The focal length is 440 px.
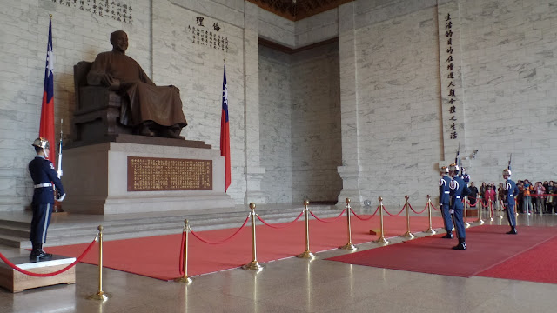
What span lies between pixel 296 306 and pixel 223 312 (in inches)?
17.6

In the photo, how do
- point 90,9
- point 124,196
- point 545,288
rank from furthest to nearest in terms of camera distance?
point 90,9 → point 124,196 → point 545,288

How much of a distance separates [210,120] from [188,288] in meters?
8.70

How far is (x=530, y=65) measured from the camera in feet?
33.1

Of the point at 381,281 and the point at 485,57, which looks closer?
the point at 381,281

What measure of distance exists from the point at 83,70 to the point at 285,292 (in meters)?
7.13

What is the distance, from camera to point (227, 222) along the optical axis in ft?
23.7

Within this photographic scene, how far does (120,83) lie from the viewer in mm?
7828

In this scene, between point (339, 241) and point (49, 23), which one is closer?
point (339, 241)

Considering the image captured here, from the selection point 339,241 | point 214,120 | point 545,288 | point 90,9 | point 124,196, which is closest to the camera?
point 545,288

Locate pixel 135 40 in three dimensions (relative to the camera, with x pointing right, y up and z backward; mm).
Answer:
(-3344, 2714, -10234)

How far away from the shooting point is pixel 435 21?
1152 cm

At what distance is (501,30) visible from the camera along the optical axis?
10508 mm

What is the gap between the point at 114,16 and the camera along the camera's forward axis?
995cm

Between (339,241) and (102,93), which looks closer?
(339,241)

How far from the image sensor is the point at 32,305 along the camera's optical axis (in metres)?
2.79

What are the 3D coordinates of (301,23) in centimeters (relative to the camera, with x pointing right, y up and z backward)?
(75, 434, -1422)

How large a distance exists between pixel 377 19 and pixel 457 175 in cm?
832

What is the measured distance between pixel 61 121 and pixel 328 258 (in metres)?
6.35

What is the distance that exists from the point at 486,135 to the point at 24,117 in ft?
33.4

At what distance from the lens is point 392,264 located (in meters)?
3.95

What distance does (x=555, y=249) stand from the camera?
464 centimetres

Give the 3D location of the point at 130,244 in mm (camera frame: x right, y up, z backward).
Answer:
(-1811, -1078, -5348)
